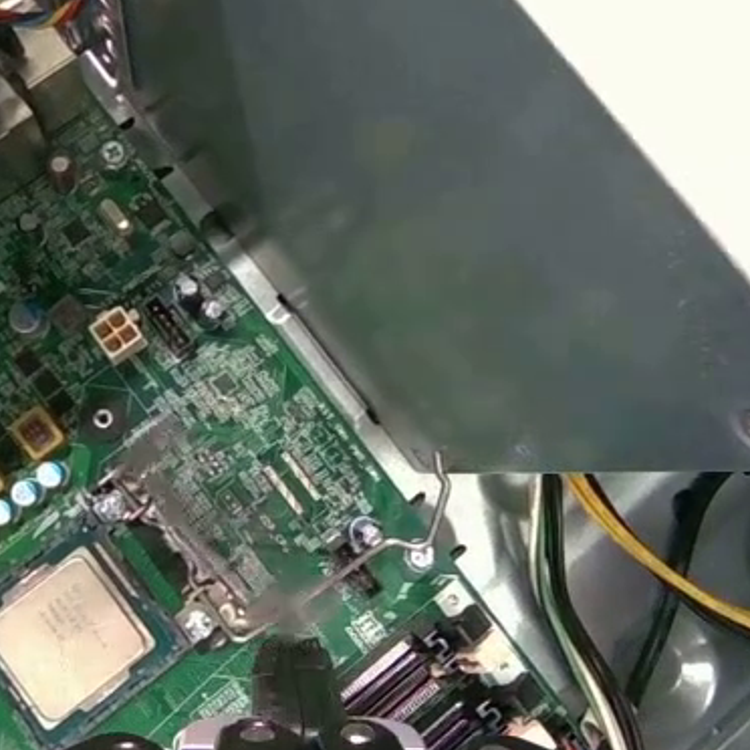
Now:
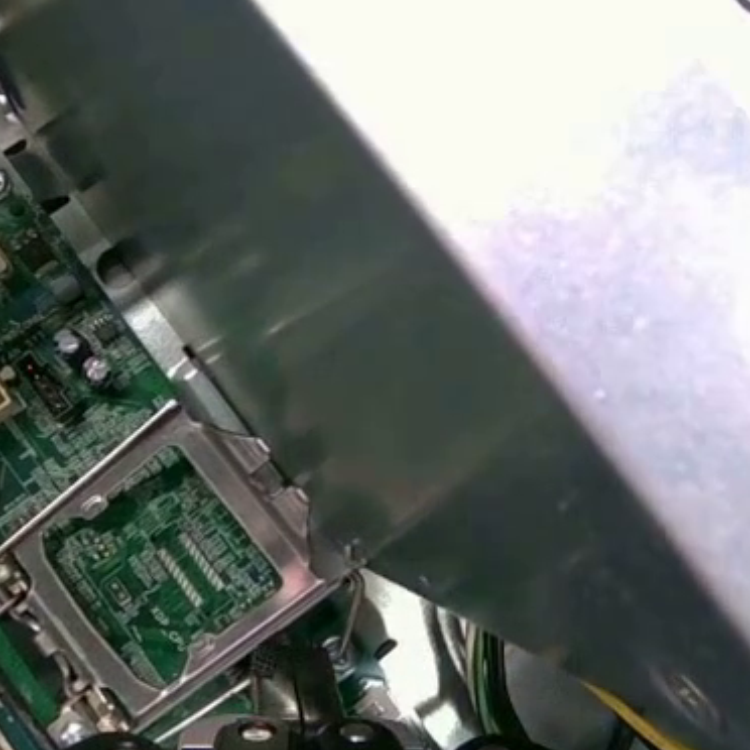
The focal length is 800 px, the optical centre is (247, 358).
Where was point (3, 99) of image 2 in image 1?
[114, 82]
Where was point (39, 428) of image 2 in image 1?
[159, 363]
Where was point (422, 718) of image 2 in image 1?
[488, 611]
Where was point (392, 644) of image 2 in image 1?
[462, 548]
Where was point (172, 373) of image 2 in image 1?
[270, 317]
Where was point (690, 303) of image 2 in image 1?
out of view
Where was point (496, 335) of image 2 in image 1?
[652, 184]
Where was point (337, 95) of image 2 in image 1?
[558, 42]
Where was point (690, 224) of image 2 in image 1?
out of view
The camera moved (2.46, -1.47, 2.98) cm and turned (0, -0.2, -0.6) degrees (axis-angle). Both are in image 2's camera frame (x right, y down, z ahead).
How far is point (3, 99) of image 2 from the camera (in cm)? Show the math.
Match in image 1: (114, 82)
Lens distortion: small
With the camera's turn undone = (114, 82) rotated by (0, 0.2, 0.6) degrees = (120, 81)
Disparity in x = 120 - 3 = 117 px
Pixels from centre = 120 - 247 = -127 px
Depth = (focal length * move right - pixels from centre * move ahead) / disparity = (800 * 2.46 - (-127) * 2.98) / 117 = (1968 - (-378.46)) / 117 = 2346.46 / 117 = 20.1 cm
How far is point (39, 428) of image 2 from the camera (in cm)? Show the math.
Match in image 1: (159, 363)
Lens distortion: small
With the camera's turn undone = (159, 363) rotated by (0, 0.2, 0.6) degrees = (162, 362)
Disparity in x = 162 - 39 = 123 px
Pixels from centre = 162 - 247 = -85 px
Depth = (focal length * move right - pixels from centre * move ahead) / disparity = (800 * 2.46 - (-85) * 2.98) / 123 = (1968 - (-253.3)) / 123 = 2221.3 / 123 = 18.1 cm
